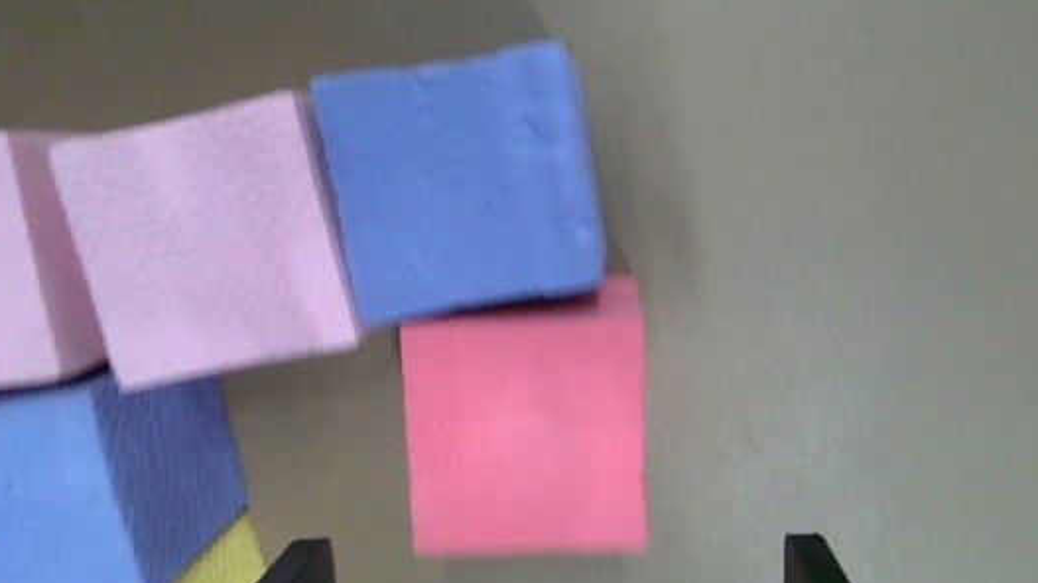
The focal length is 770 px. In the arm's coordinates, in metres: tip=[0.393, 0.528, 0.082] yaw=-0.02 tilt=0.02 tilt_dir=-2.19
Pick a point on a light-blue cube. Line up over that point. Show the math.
Light-blue cube: at (459, 160)
Where the gripper would land: (567, 501)
Offset right in the image: about -0.024 m
Offset up in the image: about 0.083 m
Image right, in the arm's axes = (cos(yaw), sin(yaw)) = (cos(-0.02), sin(-0.02)) = (1.000, -0.020)
Image up, in the arm's axes = (-sin(yaw), cos(yaw)) = (0.020, 1.000)
Move = offset right * image right + offset up * image up = -0.024 * (1.000, -0.020) + 0.083 * (0.020, 1.000) = (-0.022, 0.083) m
Target = tip + move = (0.393, 0.528) + (-0.022, 0.083) = (0.371, 0.611) m
Distance to move = sqrt((-0.022)^2 + 0.083^2) = 0.086 m
Lined up to begin with (within 0.02 m)? 0.086 >= 0.02, so no
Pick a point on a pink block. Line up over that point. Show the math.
Pink block: at (524, 396)
Where the gripper would land: (567, 501)
Offset right in the image: about -0.010 m
Offset up in the image: about 0.027 m
Image right, in the arm's axes = (cos(yaw), sin(yaw)) = (cos(-0.02), sin(-0.02)) = (1.000, -0.020)
Image up, in the arm's axes = (-sin(yaw), cos(yaw)) = (0.020, 1.000)
Move = offset right * image right + offset up * image up = -0.010 * (1.000, -0.020) + 0.027 * (0.020, 1.000) = (-0.009, 0.027) m
Target = tip + move = (0.393, 0.528) + (-0.009, 0.027) = (0.384, 0.555) m
Distance to move = sqrt((-0.009)^2 + 0.027^2) = 0.028 m
Lined up to begin with (within 0.02 m)? 0.028 >= 0.02, so no
